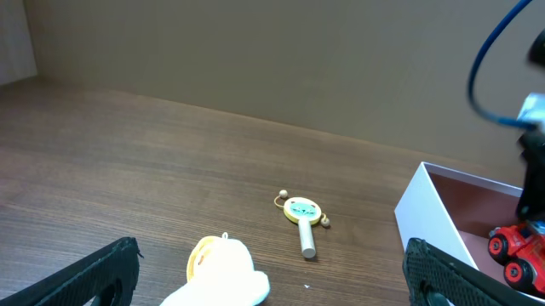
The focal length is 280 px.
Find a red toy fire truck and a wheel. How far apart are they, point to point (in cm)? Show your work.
Red toy fire truck: pixel (517, 240), depth: about 33.2 cm
Wheel: pixel (498, 245), depth: about 35.5 cm
Gap across the image: about 1.3 cm
Depth gap = 35.5 - 33.2 = 2.3 cm
Straight-line distance = sqrt(gap across the image^2 + depth gap^2) = sqrt(1.3^2 + 2.3^2) = 2.6 cm
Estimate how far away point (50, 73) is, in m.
0.603
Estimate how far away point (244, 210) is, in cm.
35.8
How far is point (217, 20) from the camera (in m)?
0.530
